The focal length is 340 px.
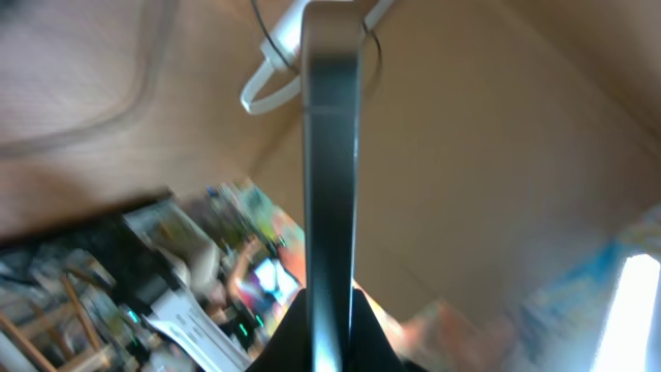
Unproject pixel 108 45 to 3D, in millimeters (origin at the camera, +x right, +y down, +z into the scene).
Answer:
(-198, -125, 295)

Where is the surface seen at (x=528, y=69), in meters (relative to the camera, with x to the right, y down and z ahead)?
(0.464, -0.276, 0.782)

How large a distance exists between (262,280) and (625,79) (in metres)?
2.328

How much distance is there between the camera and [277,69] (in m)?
0.589

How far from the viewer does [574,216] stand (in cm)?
82.6

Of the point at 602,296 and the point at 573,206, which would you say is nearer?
the point at 573,206

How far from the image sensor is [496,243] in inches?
34.88

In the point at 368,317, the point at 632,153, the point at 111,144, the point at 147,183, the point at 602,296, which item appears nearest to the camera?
the point at 368,317

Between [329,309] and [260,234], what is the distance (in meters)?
2.563

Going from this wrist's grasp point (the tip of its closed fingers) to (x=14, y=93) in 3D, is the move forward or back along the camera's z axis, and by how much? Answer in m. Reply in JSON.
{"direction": "forward", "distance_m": 0.169}

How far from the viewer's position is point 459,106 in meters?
0.830

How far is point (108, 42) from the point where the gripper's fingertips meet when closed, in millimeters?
322

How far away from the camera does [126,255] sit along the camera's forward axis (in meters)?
0.485

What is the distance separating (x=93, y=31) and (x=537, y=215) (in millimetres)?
942

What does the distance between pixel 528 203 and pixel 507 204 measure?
0.048m

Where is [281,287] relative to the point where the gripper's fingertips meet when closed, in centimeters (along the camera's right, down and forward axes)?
(-36.8, 71.4, 238.8)

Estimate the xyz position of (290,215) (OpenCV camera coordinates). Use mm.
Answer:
(-122, 86, 1012)

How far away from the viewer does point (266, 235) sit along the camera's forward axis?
2539 mm

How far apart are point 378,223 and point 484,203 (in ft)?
0.934

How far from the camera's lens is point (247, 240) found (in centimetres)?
248.2

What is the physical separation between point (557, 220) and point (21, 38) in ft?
3.320

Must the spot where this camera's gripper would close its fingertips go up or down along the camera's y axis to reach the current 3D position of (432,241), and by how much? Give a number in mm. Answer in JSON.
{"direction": "down", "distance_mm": 117}

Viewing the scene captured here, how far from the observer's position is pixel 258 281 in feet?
8.228

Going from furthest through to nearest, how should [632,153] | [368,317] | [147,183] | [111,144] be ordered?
1. [632,153]
2. [147,183]
3. [111,144]
4. [368,317]

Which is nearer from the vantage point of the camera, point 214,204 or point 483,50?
point 483,50

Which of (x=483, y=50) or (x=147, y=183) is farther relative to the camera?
(x=483, y=50)

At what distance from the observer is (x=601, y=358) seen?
2143mm
